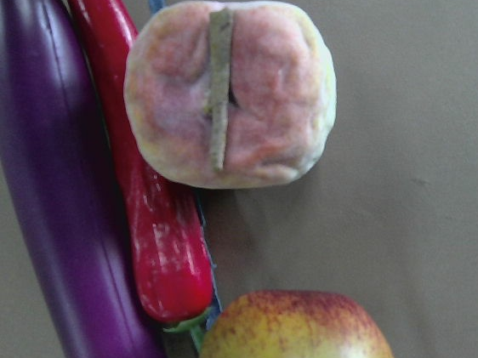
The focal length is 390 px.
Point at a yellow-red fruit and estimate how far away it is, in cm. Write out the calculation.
Location: (298, 337)
Endpoints: (207, 332), (381, 332)
Size in pixels = 381 - 207 = 174 px
Physical size ≈ 6.3 cm
Depth = focal length × physical size / size in pixels = 390 × 6.3 / 174 = 14.1 cm
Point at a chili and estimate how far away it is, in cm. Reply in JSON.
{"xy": [145, 206], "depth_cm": 16.5}
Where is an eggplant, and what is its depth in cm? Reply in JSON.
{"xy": [51, 223], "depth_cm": 15.3}
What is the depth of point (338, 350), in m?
0.129
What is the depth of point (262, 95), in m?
0.124
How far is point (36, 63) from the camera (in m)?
0.150
